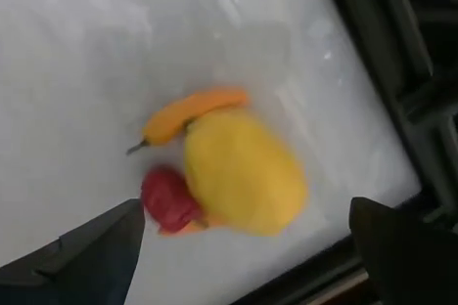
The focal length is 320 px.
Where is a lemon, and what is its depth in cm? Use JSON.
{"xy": [243, 172], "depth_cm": 14.1}
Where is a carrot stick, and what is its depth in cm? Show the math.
Location: (193, 109)
Endpoints: (141, 135), (239, 89)
Apparent size = sqrt((239 - 141)**2 + (135 - 89)**2) = 108 px
Physical size ~ 5.5 cm
Distance from the camera = focal length * physical size / apparent size = 320 * 5.5 / 108 = 16.3 cm
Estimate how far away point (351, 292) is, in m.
0.23
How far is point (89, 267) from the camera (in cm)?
6.9
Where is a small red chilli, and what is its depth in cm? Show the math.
Location: (169, 198)
Endpoints: (150, 170), (185, 226)
Apparent size = sqrt((185 - 150)**2 + (226 - 170)**2) = 66 px
Physical size ~ 3.7 cm
Distance from the camera = focal length * physical size / apparent size = 320 * 3.7 / 66 = 17.9 cm
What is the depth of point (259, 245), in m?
0.22
